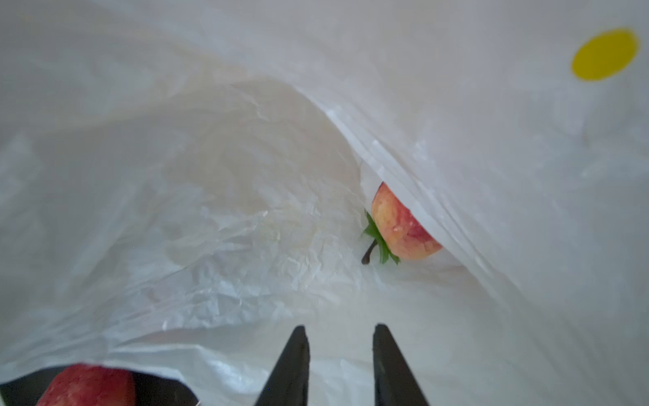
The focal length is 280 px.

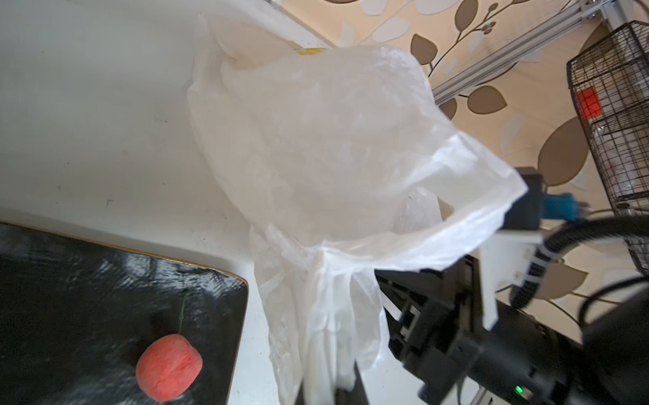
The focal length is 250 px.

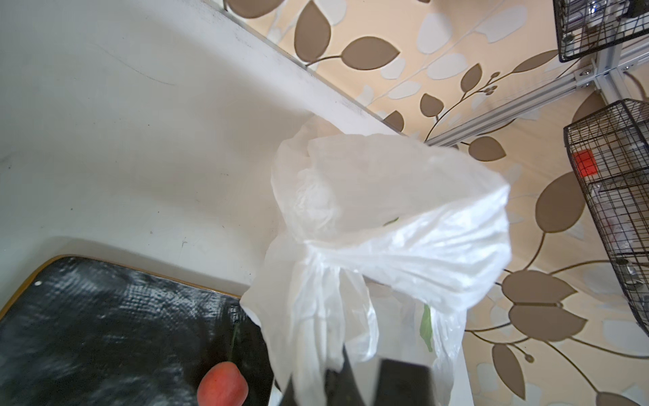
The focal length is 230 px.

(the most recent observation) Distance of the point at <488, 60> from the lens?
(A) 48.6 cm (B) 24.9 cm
(A)
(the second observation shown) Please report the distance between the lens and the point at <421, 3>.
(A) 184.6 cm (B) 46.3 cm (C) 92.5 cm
(B)
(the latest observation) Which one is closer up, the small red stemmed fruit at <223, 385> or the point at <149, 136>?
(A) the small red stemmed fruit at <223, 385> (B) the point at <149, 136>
(A)
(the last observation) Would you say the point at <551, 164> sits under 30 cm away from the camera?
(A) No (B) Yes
(A)
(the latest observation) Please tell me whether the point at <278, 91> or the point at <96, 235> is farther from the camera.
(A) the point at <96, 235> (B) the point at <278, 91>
(B)
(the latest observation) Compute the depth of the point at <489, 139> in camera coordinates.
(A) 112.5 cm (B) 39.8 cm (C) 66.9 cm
(C)
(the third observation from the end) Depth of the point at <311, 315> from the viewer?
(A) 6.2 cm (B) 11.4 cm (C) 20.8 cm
(C)
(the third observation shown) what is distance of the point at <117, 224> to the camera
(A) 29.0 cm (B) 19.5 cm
(B)
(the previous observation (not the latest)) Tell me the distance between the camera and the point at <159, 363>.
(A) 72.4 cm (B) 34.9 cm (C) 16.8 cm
(C)
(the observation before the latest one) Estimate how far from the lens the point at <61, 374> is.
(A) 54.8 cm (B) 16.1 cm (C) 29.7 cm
(B)
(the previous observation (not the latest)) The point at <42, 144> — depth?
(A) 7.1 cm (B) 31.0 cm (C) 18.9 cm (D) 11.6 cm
(C)
